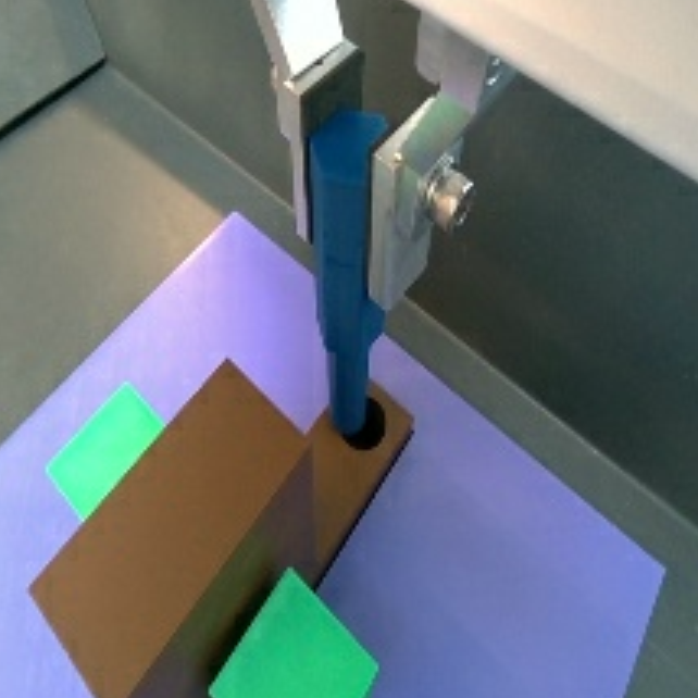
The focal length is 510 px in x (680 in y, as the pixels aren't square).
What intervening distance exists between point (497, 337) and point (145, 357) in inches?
7.38

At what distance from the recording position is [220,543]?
11.2cm

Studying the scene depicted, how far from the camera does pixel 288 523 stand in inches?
5.28

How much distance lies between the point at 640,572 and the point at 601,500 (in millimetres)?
74

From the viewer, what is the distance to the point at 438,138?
110 mm

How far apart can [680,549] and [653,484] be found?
0.083 ft

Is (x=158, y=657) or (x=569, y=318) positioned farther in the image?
(x=569, y=318)

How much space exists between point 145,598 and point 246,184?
0.286 meters

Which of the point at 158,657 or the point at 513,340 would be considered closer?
the point at 158,657

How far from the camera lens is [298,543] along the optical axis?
5.81 inches

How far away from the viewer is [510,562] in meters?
0.192

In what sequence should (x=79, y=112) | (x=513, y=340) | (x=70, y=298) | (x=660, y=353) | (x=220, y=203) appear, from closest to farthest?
(x=660, y=353)
(x=513, y=340)
(x=70, y=298)
(x=220, y=203)
(x=79, y=112)

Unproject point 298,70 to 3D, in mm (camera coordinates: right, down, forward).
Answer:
(-12, -51, 123)

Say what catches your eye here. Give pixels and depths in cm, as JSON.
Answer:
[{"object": "green block", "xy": [298, 670], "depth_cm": 12.4}, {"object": "brown board", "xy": [200, 539], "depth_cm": 11.2}]

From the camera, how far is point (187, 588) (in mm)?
107

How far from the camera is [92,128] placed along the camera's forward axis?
1.251ft

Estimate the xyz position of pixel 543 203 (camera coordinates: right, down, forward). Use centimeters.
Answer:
(9.3, -5.2, 24.8)

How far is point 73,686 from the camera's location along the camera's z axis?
16.8 centimetres
